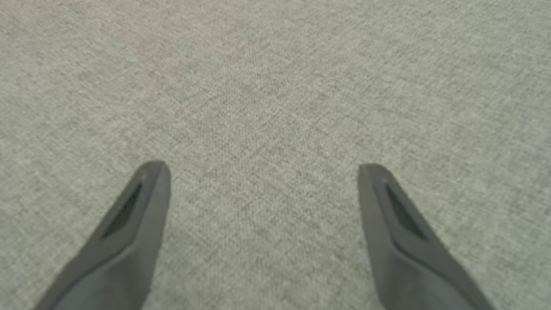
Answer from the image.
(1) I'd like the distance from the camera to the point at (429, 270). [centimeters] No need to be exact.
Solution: 8 cm.
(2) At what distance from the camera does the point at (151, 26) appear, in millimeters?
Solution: 182 mm.
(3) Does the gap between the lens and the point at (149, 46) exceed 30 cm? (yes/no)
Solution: No.
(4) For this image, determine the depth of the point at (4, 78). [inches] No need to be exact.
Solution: 6 in.
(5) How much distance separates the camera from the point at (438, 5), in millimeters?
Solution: 189 mm.
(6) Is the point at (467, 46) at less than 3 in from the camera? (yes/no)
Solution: No.
